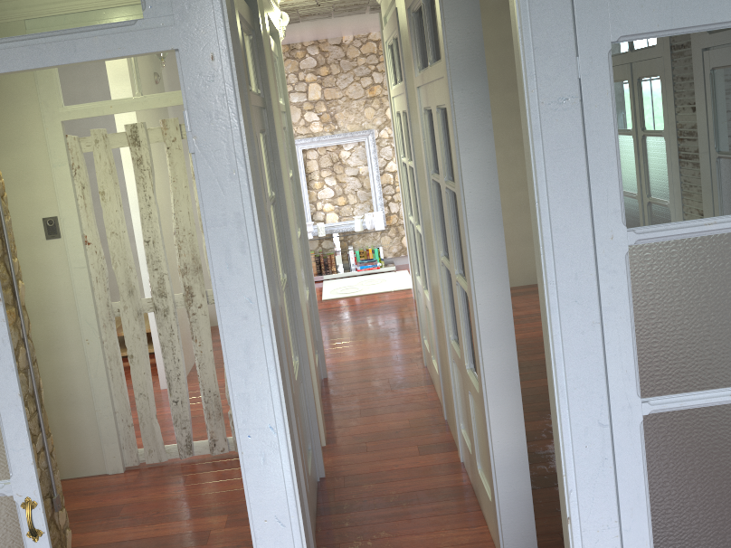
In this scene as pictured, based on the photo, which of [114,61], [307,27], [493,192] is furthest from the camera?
[307,27]

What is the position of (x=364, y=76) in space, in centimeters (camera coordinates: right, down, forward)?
(-2, -251, 1004)

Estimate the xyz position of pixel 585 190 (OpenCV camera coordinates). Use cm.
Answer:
(52, -20, 191)

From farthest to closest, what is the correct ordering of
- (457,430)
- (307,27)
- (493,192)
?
(307,27)
(457,430)
(493,192)

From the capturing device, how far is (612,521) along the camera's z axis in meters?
2.08

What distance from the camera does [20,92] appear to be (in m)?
4.54

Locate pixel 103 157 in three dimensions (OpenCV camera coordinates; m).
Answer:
(-1.55, -0.69, 4.66)

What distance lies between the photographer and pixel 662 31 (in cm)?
187

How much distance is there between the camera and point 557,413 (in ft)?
6.73

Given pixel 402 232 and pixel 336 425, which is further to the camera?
pixel 402 232

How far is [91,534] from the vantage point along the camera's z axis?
13.9ft

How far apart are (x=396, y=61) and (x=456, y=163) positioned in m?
2.42

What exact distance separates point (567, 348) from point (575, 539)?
505 millimetres

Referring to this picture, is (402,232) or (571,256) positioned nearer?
(571,256)

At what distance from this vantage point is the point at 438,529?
12.8ft

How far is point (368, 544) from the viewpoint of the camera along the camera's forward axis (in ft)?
12.5

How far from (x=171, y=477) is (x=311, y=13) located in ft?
14.7

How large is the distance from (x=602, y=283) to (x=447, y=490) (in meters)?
2.55

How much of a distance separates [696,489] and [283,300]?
2.19 metres

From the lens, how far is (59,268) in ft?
15.6

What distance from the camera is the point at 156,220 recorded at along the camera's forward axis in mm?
4744

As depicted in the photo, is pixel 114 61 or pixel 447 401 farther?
pixel 114 61

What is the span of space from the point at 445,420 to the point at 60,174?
2818mm
